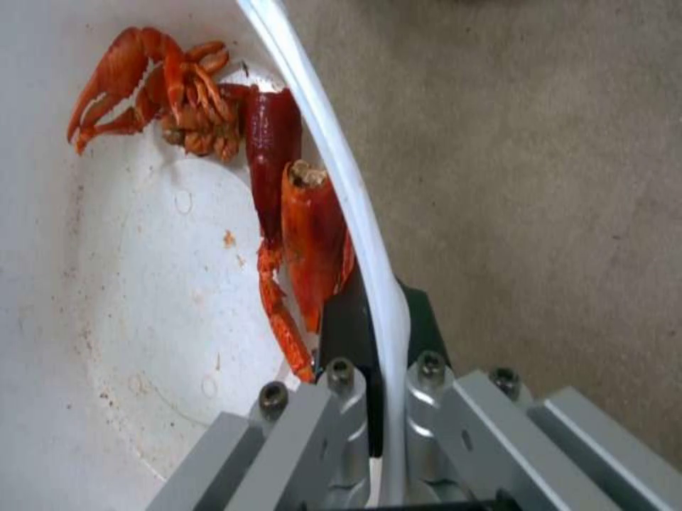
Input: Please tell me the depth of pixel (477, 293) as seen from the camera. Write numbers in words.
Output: Seventy centimetres
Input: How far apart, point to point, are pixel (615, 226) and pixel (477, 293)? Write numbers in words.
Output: Twenty-five centimetres
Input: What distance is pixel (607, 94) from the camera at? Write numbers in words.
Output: Fifty-nine centimetres
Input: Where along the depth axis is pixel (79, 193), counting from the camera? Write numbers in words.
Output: Nineteen centimetres
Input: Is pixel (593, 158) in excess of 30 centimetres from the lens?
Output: Yes
